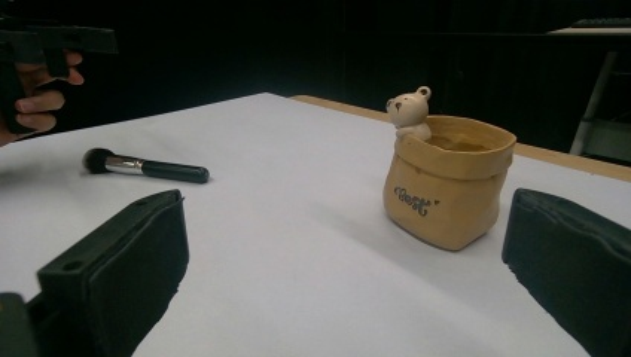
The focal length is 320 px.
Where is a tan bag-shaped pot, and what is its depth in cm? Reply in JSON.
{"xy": [445, 179], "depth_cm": 20.8}
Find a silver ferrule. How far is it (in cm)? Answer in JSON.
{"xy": [119, 164], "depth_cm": 36.3}
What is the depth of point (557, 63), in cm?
156.7
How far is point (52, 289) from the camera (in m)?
0.053
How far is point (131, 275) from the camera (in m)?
0.064
